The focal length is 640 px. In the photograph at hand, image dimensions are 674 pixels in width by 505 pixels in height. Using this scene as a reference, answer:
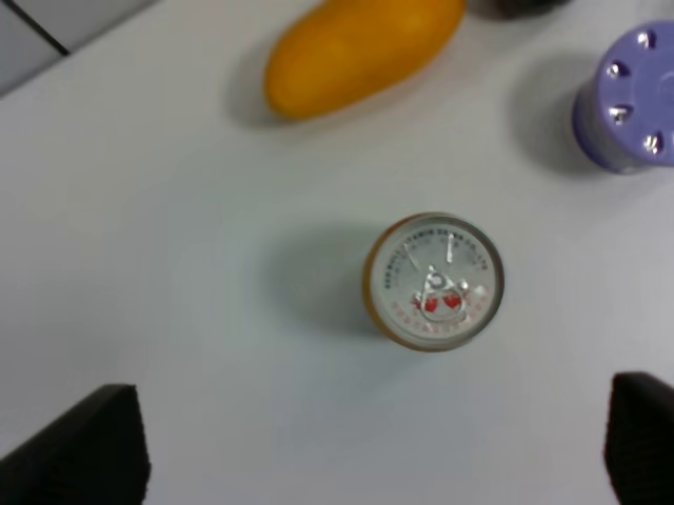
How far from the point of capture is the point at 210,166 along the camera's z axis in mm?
366

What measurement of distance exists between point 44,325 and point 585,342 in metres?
0.292

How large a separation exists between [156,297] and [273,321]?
66mm

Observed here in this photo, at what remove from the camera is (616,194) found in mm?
359

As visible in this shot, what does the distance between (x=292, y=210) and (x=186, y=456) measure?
142mm

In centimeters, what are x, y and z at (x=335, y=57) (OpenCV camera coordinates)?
(0.0, -9.6, 32.2)

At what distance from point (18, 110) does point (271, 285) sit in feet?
0.594

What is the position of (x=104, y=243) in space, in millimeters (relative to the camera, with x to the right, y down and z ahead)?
(-129, -3, 360)

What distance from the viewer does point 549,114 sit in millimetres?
368

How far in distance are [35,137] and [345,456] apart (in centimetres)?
25.1

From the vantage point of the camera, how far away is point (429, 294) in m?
0.268

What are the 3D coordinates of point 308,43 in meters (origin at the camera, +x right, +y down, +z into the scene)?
(-0.014, -0.103, 0.323)

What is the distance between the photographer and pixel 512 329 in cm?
34.7

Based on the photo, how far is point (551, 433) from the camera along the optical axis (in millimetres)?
336

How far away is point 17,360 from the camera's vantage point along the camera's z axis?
0.349 meters

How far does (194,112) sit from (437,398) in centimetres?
21.1

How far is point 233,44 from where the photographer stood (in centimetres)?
37.9

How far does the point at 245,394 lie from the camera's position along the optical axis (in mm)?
342
